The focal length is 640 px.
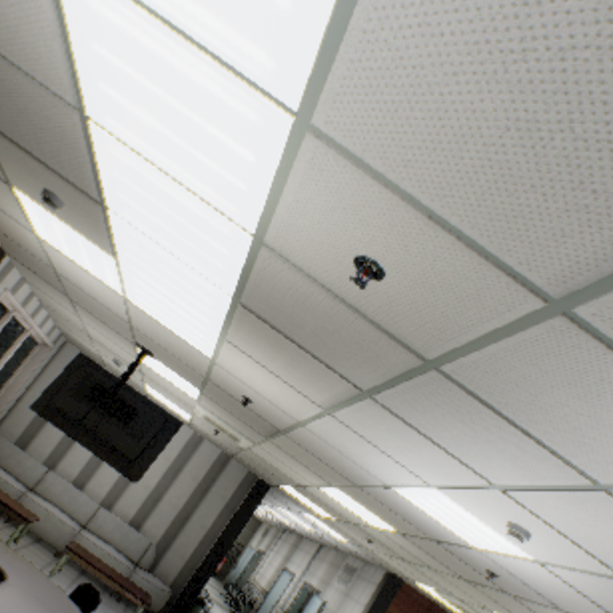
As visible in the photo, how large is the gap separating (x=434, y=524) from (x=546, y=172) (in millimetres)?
5051

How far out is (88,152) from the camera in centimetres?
337

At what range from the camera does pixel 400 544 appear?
852 centimetres

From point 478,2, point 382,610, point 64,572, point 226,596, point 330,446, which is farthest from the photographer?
point 226,596

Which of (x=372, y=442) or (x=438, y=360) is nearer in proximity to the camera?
(x=438, y=360)

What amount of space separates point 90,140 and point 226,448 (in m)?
8.97

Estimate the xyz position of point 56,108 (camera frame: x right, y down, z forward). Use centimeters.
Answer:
(-122, -94, 313)

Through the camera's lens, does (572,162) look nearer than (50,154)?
Yes

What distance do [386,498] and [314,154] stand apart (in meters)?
4.93

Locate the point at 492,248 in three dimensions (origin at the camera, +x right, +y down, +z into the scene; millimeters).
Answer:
(563, -166, 2055)

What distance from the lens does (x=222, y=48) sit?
2017 mm

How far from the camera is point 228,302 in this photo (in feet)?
13.4

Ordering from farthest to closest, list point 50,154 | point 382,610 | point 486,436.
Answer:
1. point 382,610
2. point 50,154
3. point 486,436

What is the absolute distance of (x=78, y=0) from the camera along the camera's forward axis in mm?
2253

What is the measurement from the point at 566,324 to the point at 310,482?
703 cm

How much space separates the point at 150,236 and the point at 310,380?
4.82 ft

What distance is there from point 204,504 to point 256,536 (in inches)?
687

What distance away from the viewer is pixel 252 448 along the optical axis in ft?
30.5

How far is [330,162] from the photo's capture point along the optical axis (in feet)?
7.14

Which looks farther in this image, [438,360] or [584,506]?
[584,506]

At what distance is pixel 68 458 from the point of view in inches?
463

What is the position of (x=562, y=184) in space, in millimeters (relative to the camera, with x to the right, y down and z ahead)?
(625, -290, 1685)

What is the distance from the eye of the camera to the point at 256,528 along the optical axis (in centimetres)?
2921
